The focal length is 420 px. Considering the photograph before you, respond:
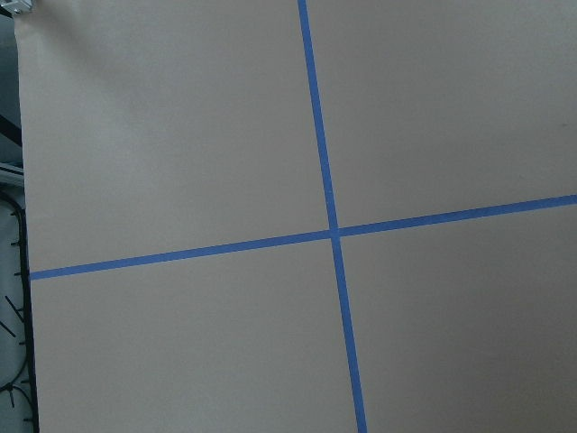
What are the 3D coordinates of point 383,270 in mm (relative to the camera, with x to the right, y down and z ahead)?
(104, 56, 461)

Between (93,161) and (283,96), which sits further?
(93,161)

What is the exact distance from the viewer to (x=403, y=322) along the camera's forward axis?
453mm

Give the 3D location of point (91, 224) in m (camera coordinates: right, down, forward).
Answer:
(-0.248, 0.006, 0.527)

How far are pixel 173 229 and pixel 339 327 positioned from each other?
22.7cm

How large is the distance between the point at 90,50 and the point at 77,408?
1.486 ft

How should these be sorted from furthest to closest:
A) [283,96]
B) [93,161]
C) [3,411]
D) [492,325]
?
[3,411] → [93,161] → [283,96] → [492,325]

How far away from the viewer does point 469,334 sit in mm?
441

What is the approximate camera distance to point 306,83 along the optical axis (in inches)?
19.49

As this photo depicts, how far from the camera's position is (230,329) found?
1.589 feet

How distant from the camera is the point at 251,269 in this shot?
0.487 metres

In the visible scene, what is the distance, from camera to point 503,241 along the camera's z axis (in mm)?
443

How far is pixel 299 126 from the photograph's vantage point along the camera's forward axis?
1.614 feet

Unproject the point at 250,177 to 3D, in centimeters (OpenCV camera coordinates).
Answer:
(-4.6, -4.9, 49.7)

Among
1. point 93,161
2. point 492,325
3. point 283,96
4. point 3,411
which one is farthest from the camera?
point 3,411

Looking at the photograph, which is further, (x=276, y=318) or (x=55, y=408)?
(x=55, y=408)

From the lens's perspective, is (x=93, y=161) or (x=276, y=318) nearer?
(x=276, y=318)

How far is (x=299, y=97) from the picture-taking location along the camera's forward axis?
1.624 feet

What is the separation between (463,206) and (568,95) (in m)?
0.161

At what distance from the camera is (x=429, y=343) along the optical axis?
44.7 centimetres

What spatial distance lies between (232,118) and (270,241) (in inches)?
6.15

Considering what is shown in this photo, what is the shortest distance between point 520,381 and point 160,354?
39.5 cm

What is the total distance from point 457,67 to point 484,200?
0.499 ft
